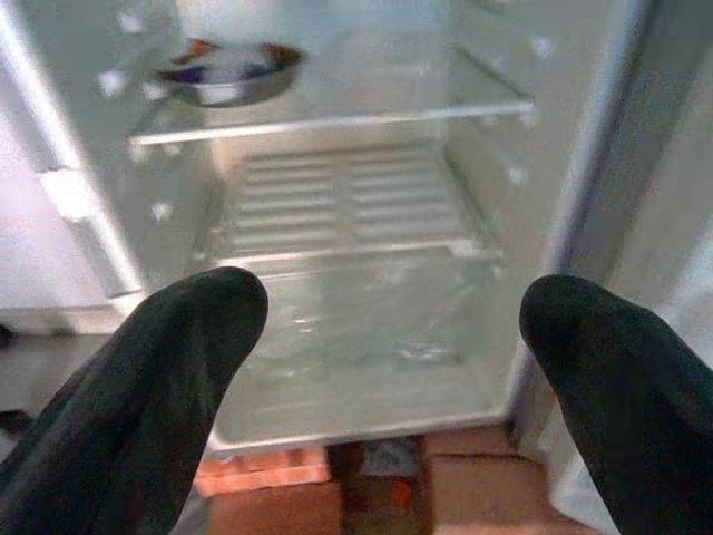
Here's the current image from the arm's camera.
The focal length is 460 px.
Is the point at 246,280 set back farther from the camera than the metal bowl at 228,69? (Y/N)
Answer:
N
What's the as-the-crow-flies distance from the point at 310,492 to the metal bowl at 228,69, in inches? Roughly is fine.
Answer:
24 inches
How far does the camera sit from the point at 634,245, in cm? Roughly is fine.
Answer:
32 centimetres
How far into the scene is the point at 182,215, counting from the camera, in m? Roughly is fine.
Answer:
0.51 metres
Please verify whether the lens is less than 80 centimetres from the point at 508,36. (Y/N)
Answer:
Y
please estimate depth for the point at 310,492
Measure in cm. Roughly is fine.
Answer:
72 centimetres
